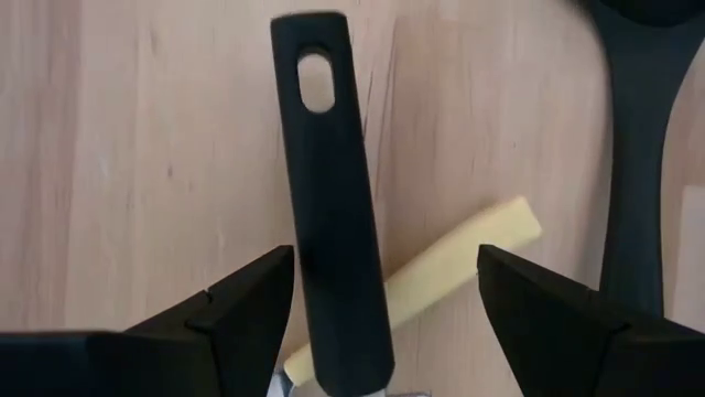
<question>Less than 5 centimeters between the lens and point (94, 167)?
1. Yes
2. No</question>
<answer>2.</answer>
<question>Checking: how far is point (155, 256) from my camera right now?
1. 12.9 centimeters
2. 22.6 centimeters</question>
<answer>1.</answer>
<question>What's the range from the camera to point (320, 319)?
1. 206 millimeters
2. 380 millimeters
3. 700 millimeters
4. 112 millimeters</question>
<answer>4.</answer>
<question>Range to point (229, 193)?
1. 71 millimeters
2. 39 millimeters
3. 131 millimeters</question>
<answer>3.</answer>
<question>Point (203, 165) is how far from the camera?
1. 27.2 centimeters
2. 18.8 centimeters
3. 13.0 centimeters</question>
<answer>3.</answer>
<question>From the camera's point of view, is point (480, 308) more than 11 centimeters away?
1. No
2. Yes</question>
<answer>2.</answer>
